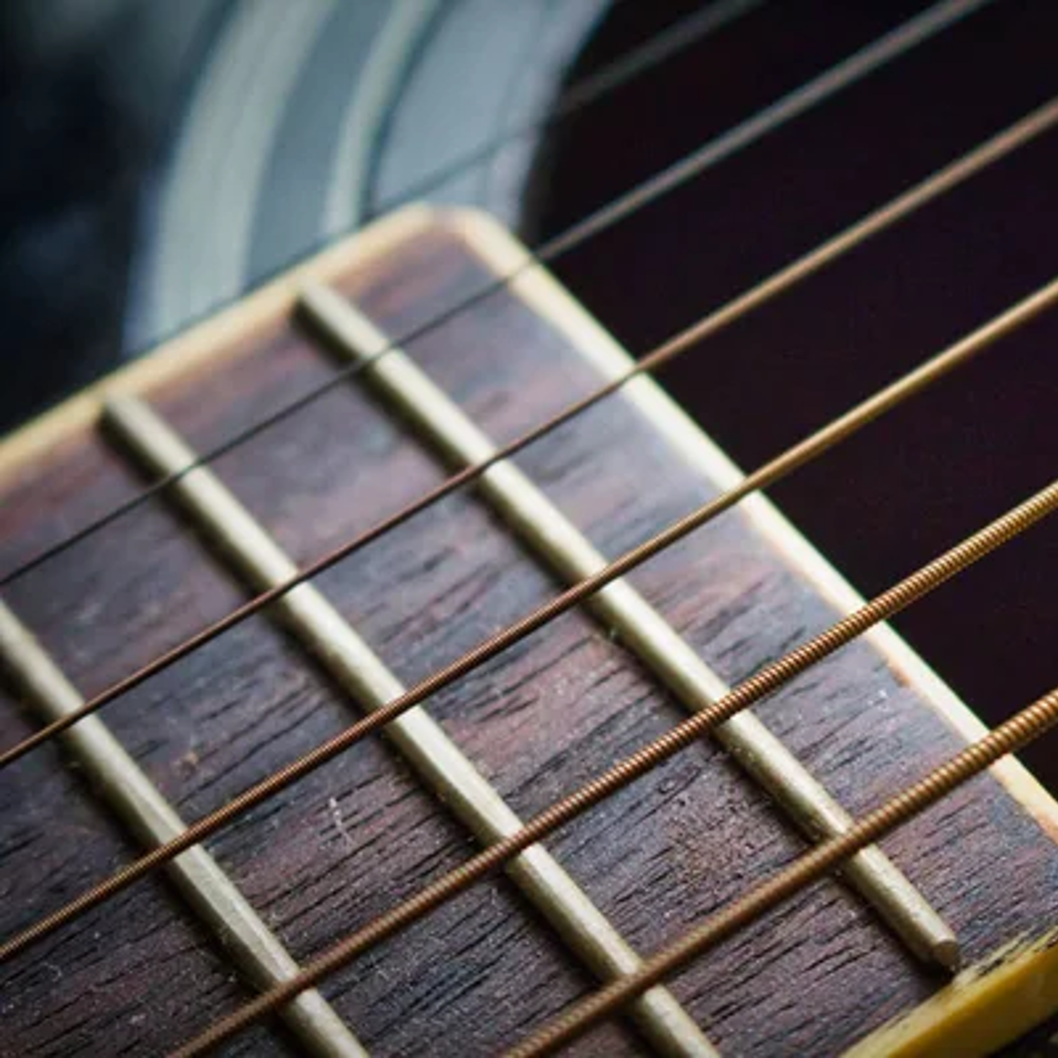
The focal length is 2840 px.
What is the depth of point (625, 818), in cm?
13.9
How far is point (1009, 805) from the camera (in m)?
0.138
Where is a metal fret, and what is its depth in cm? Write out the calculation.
Location: (628, 617)
Edges: (305, 284), (956, 966)
Size in the image = √((956 − 305)² + (966 − 284)²) = 943 px
True size ≈ 4.9 cm
Distance = focal length × true size / size in the image = 2840 × 4.9 / 943 = 14.8 cm
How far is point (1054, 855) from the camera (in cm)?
13.6
